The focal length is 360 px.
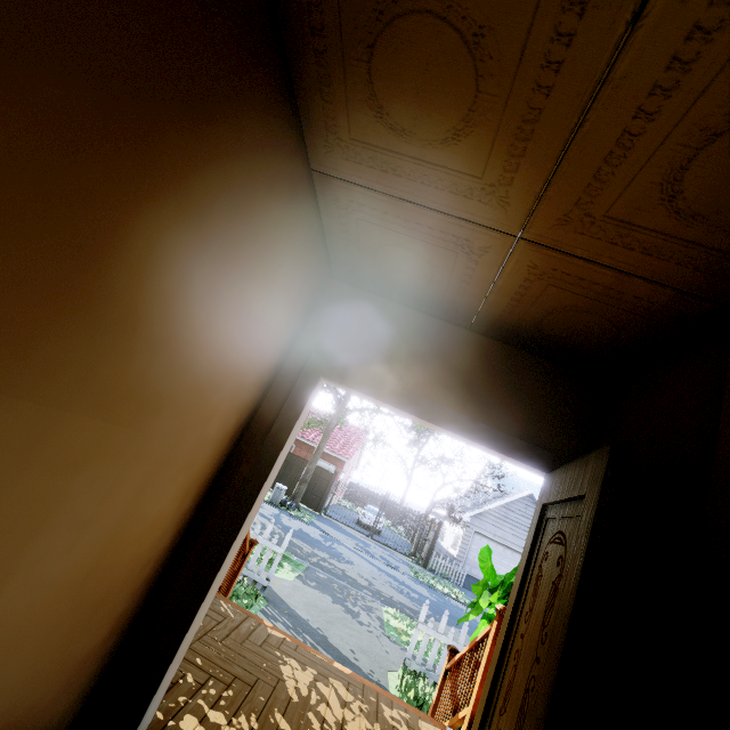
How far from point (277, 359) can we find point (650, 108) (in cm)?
193

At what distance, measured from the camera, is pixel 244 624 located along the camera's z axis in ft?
11.5

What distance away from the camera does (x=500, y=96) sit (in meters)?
1.10

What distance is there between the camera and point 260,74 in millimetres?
1202

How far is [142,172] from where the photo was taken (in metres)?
0.95

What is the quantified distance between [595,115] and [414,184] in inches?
26.4

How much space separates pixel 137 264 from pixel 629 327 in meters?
2.04

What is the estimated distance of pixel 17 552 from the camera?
1.05 meters

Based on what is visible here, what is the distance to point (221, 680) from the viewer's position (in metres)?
2.62

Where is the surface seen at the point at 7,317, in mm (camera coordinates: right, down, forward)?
(-779, -103, 795)

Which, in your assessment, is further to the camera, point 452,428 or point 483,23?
point 452,428

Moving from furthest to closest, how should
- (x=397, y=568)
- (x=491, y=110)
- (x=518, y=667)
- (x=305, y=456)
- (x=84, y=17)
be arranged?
(x=305, y=456)
(x=397, y=568)
(x=518, y=667)
(x=491, y=110)
(x=84, y=17)

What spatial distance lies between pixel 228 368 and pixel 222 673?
97.6 inches

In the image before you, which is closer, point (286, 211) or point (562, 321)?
point (286, 211)

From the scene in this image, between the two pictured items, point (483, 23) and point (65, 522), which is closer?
point (483, 23)

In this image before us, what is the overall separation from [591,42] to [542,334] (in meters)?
1.43

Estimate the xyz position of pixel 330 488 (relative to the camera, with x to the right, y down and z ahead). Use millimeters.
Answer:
(-2089, 7433, 21922)

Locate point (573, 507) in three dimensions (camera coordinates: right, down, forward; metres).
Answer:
(0.85, 0.58, 1.49)

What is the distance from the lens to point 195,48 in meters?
0.96

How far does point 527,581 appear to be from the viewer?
5.78ft

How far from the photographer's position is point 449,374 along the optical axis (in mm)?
2293

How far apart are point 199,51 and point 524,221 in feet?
3.99

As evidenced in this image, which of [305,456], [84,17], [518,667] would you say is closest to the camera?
[84,17]
